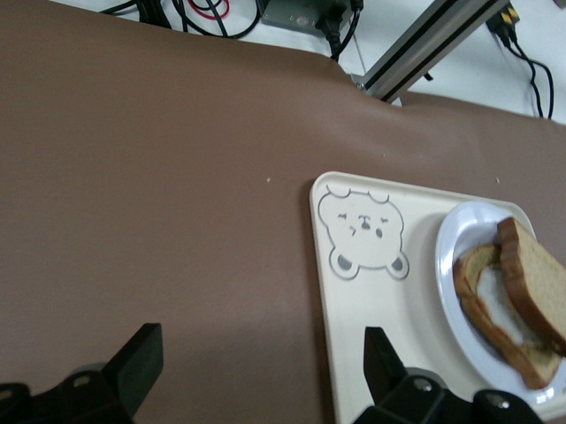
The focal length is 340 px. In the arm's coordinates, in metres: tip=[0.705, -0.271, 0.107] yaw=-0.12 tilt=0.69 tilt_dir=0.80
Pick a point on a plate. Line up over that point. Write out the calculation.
Plate: pixel (469, 227)
Spot straight below the gripper: (206, 356)
Offset right in the picture: about 0.294 m
Offset up in the picture: about 0.143 m
Picture right, in the arm's axes = (cos(yaw), sin(yaw)) = (cos(-0.12), sin(-0.12)) = (0.993, -0.120)
Picture up, in the arm's axes = (-sin(yaw), cos(yaw)) = (0.120, 0.993)
Move = offset right * picture right + offset up * picture up = 0.294 * (0.993, -0.120) + 0.143 * (0.120, 0.993) = (0.309, 0.107) m
New position = tip + move = (0.705, -0.271) + (0.309, 0.107) = (1.014, -0.164) m
Distance to move = sqrt(0.309^2 + 0.107^2) = 0.327 m
Lined up already (within 0.02 m)? 0.327 >= 0.02, so no
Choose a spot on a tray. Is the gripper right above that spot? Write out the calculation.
Tray: pixel (387, 291)
Spot straight below the gripper: (206, 356)
Offset right in the picture: about 0.183 m
Offset up in the picture: about 0.064 m
Picture right, in the arm's axes = (cos(yaw), sin(yaw)) = (cos(-0.12), sin(-0.12)) = (0.993, -0.120)
Picture up, in the arm's axes = (-sin(yaw), cos(yaw)) = (0.120, 0.993)
Move = offset right * picture right + offset up * picture up = 0.183 * (0.993, -0.120) + 0.064 * (0.120, 0.993) = (0.189, 0.042) m
New position = tip + move = (0.705, -0.271) + (0.189, 0.042) = (0.894, -0.229) m
Distance to move = sqrt(0.189^2 + 0.042^2) = 0.194 m
Lined up (within 0.02 m)? 0.194 >= 0.02, so no
